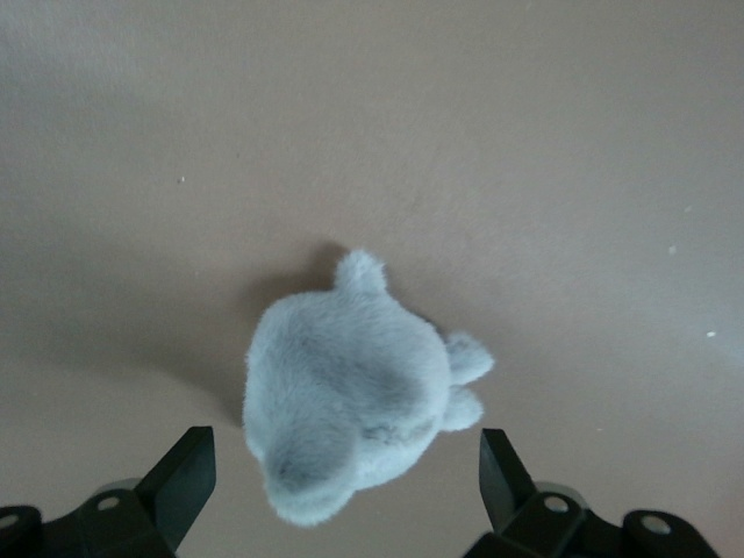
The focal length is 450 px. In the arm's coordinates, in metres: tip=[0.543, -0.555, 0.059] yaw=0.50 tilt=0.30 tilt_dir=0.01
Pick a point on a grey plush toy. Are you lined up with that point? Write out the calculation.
Grey plush toy: at (349, 390)
Going straight down, the gripper lands at: (347, 454)
Offset right in the image ≈ 0.003 m
Offset up in the image ≈ 0.019 m
Image right, in the arm's axes = (cos(yaw), sin(yaw)) = (cos(0.50), sin(0.50)) = (0.878, 0.479)
Image up, in the arm's axes = (-sin(yaw), cos(yaw)) = (-0.479, 0.878)
Move = offset right · image right + offset up · image up = 0.003 · (0.878, 0.479) + 0.019 · (-0.479, 0.878) = (-0.006, 0.018) m
New position = tip + move = (0.543, -0.555) + (-0.006, 0.018) = (0.537, -0.537) m
Length of the move = √((-0.006)² + 0.018²) = 0.019 m
Lined up (within 0.02 m)? 0.019 < 0.02, so yes
